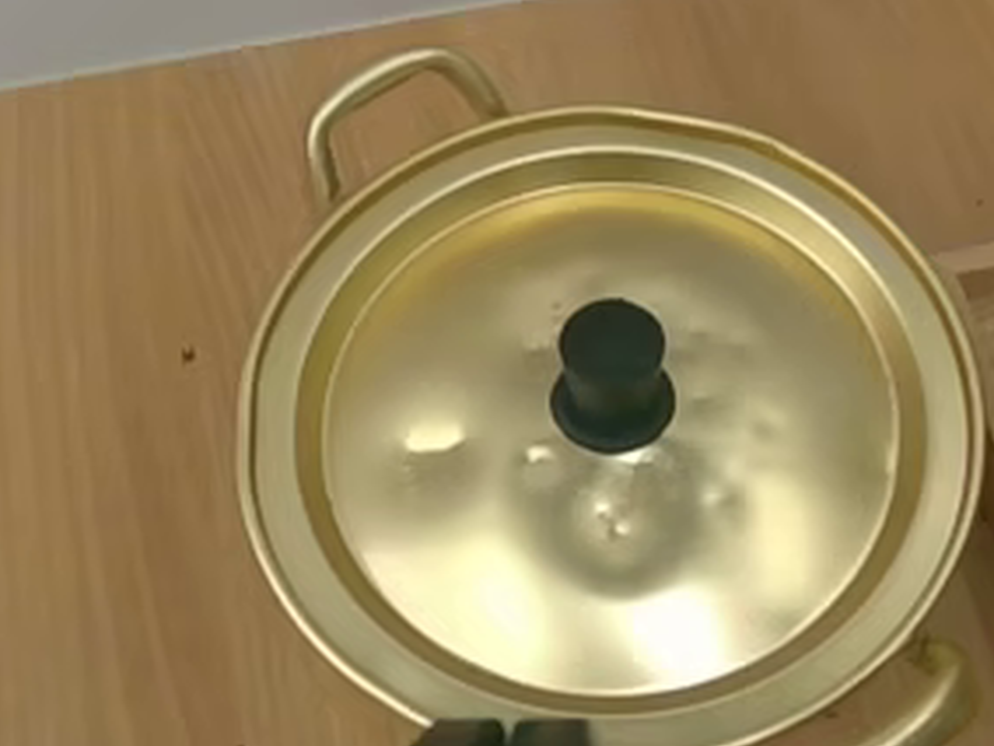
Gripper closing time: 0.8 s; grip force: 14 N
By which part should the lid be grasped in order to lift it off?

The dark central knob

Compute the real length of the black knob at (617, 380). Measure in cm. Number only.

3.5

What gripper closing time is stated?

0.8 s

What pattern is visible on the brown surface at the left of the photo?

Wood grain

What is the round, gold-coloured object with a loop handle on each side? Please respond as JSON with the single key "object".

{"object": "pot"}

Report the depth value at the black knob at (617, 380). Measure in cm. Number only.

28.9

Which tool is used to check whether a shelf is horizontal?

A spirit level

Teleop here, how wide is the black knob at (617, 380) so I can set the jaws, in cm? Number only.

2.3

